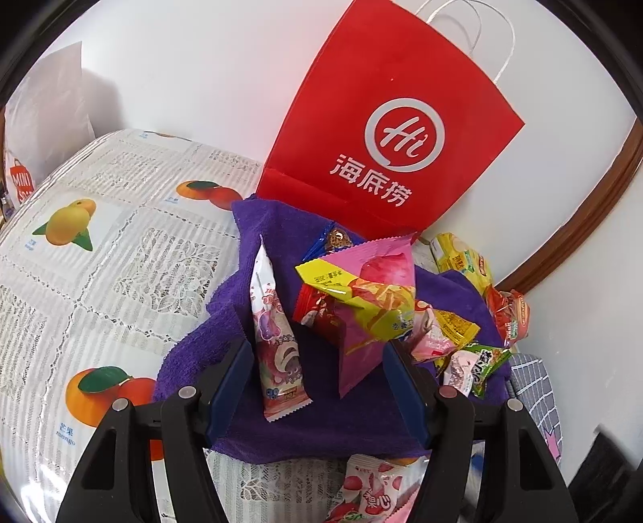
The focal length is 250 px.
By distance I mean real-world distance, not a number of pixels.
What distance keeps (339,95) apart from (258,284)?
0.18 m

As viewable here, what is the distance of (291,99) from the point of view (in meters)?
0.27

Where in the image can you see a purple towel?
(321, 426)

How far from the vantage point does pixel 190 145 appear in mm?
296

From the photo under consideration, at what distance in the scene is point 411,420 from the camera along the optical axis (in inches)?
2.84

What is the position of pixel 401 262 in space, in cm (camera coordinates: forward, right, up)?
(18.6, 6.6, 1.3)

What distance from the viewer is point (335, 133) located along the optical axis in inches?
8.28

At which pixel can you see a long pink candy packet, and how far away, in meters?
(275, 342), 0.151 meters

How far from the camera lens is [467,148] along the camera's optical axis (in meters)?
0.20

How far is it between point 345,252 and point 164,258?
5.98 inches

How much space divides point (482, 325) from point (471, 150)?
23.8cm

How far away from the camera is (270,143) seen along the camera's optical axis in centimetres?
32.6

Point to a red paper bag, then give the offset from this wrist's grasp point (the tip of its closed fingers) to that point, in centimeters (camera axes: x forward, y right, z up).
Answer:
[385, 133], offset (7.4, 6.7, 17.8)

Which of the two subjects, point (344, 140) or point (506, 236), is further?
point (506, 236)

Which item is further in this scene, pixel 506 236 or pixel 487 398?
pixel 506 236

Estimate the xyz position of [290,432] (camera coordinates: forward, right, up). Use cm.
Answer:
(11.9, -1.5, -8.5)

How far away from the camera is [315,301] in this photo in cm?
19.4

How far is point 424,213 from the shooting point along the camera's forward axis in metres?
0.28

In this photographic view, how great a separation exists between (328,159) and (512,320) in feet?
1.37

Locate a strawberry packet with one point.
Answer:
[372, 491]

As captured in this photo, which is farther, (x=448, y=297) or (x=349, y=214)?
(x=448, y=297)
